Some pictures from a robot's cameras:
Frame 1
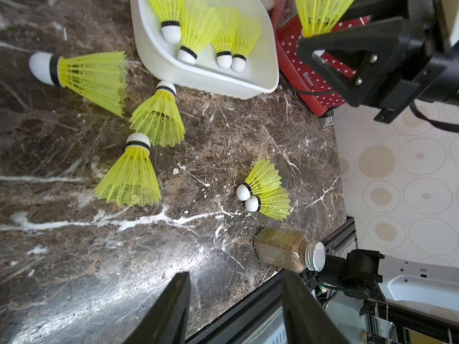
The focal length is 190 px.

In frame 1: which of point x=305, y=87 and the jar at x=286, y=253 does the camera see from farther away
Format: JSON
{"estimate": "point x=305, y=87"}
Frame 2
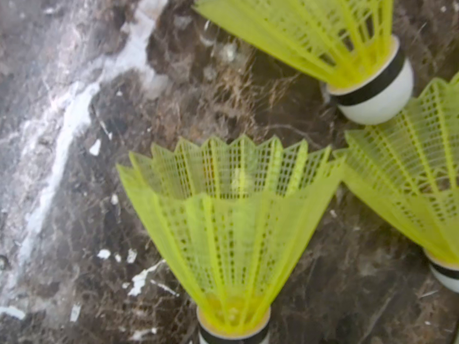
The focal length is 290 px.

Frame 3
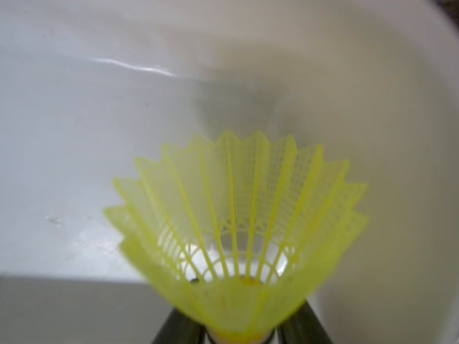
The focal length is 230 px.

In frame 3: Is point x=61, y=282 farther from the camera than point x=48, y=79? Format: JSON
{"estimate": true}
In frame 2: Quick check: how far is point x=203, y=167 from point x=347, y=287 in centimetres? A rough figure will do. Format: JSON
{"estimate_cm": 8}
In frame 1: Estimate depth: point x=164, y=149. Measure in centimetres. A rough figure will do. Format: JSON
{"estimate_cm": 27}
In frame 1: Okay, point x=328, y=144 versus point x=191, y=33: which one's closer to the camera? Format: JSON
{"estimate": "point x=191, y=33"}
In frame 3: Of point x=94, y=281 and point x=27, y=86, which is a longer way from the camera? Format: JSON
{"estimate": "point x=94, y=281"}
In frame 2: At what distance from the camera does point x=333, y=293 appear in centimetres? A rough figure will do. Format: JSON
{"estimate_cm": 13}
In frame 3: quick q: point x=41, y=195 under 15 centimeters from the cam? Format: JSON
{"estimate": true}
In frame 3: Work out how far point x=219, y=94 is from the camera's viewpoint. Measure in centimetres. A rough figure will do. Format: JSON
{"estimate_cm": 9}
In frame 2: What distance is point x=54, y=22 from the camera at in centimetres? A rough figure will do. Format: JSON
{"estimate_cm": 11}
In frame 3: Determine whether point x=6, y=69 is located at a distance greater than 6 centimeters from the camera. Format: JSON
{"estimate": true}
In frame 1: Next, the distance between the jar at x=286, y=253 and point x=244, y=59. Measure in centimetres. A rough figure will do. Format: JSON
{"estimate_cm": 33}
